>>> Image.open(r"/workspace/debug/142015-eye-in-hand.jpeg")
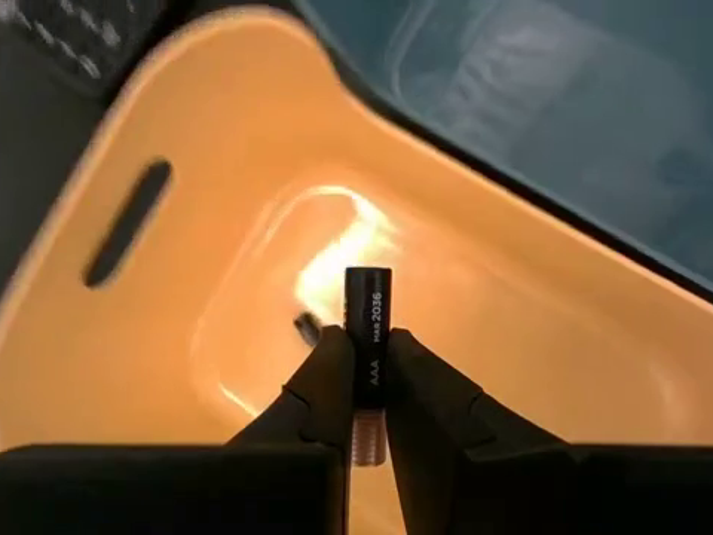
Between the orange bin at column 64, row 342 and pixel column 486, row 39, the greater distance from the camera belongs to pixel column 486, row 39.
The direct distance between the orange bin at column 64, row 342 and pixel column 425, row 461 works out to 0.229 metres.
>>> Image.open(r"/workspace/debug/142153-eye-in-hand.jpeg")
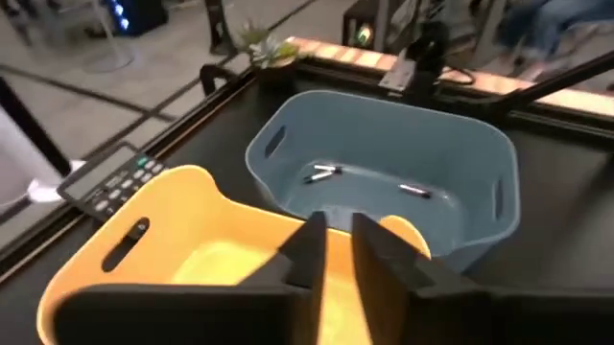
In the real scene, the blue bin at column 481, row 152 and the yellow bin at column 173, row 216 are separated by 0.384 metres, point to point.
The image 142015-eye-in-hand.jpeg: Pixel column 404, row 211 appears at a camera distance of 0.281 metres.
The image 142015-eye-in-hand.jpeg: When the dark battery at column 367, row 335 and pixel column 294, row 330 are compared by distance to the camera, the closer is the dark battery at column 367, row 335.
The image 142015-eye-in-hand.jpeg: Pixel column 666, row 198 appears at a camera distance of 0.267 metres.
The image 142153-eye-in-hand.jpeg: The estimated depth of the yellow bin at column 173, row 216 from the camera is 0.349 metres.
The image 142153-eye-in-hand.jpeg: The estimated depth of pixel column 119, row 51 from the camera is 2.839 metres.
